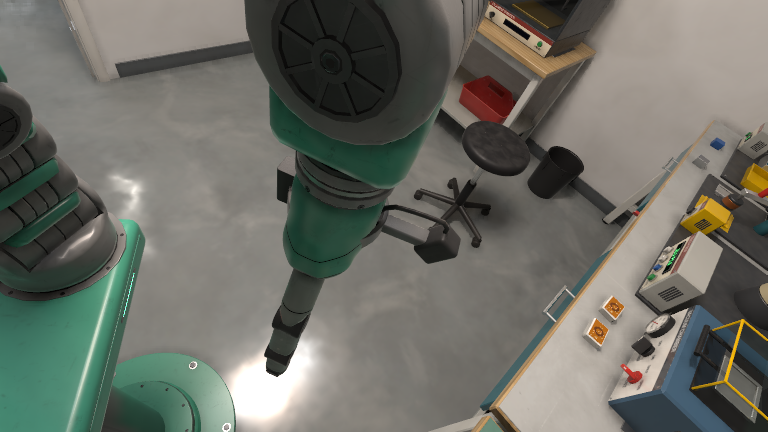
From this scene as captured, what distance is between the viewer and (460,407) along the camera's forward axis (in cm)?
143.6

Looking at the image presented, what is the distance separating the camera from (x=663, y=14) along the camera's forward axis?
1766 millimetres

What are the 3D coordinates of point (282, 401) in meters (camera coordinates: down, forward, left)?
(0.681, 1.296, 0.373)

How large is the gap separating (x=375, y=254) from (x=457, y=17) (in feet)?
5.51

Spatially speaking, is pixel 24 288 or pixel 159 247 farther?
pixel 159 247

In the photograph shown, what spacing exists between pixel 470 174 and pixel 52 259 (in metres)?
2.09

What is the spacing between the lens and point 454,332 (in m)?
1.62

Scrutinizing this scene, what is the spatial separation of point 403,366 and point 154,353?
932mm

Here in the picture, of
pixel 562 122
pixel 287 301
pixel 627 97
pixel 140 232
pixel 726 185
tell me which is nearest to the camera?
pixel 287 301

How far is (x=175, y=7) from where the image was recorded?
1.98 m

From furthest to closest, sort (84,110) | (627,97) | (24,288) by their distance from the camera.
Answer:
1. (627,97)
2. (84,110)
3. (24,288)

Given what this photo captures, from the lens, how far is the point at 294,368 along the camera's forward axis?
1370 millimetres

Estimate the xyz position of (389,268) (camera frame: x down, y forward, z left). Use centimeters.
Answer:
(25.8, 173.6, -2.7)

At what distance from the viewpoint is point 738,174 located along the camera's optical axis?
1462 mm

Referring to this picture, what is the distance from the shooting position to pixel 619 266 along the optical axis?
99.2cm

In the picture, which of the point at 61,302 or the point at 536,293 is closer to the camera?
the point at 61,302

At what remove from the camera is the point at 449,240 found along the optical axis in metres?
0.22

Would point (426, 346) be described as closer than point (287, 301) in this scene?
No

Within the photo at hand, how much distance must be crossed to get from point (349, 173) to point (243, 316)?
4.783ft

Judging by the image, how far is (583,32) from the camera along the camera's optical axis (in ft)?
6.25

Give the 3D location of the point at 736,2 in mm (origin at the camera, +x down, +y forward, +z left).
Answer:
(-953, 1577, -1574)

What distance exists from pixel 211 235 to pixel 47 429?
1.21 meters

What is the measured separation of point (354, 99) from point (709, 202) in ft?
4.71
